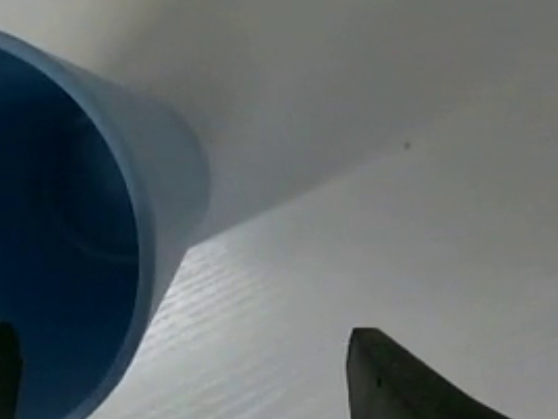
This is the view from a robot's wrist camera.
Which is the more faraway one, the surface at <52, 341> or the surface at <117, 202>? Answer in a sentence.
Of the surface at <52, 341> and the surface at <117, 202>, the more remote from the camera is the surface at <117, 202>.
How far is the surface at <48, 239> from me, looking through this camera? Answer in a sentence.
The depth at the surface at <48, 239> is 267 millimetres.
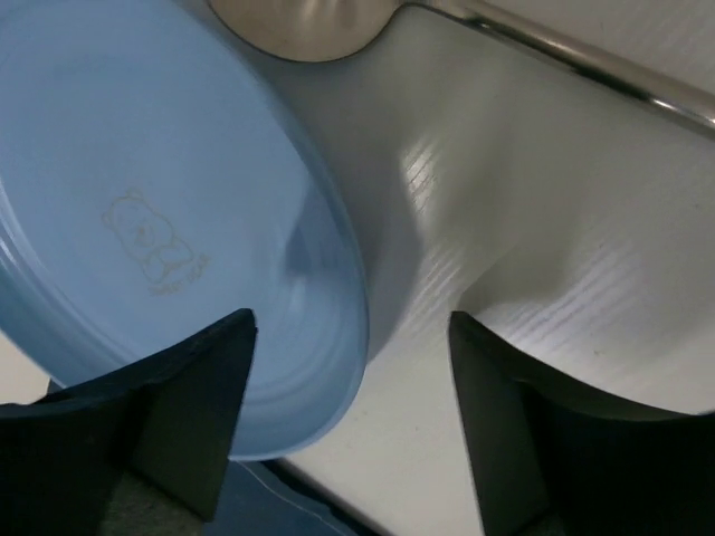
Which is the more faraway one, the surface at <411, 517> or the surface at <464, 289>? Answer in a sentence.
Of the surface at <411, 517> and the surface at <464, 289>, the more remote from the camera is the surface at <411, 517>.
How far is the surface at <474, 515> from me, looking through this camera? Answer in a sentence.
The depth at the surface at <474, 515> is 204 millimetres.
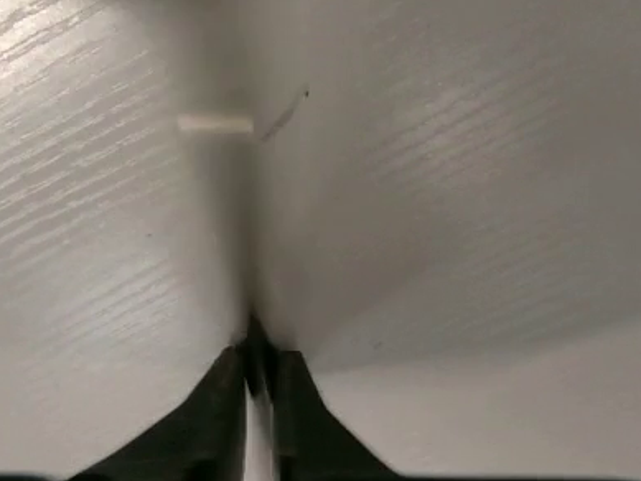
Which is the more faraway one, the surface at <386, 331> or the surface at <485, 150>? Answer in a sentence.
Of the surface at <386, 331> and the surface at <485, 150>, the more remote from the camera is the surface at <386, 331>.
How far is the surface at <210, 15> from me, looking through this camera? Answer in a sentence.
The depth at the surface at <210, 15> is 106 millimetres.
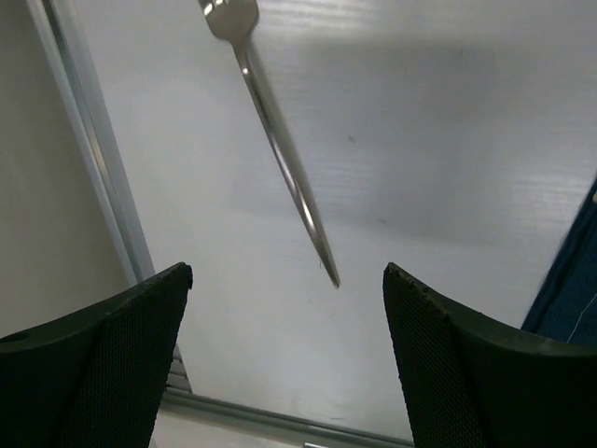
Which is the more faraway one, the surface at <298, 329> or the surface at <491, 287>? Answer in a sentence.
Of the surface at <298, 329> and the surface at <491, 287>, the more remote from the camera is the surface at <298, 329>.
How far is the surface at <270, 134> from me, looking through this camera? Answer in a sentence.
The depth at the surface at <270, 134> is 208 millimetres.
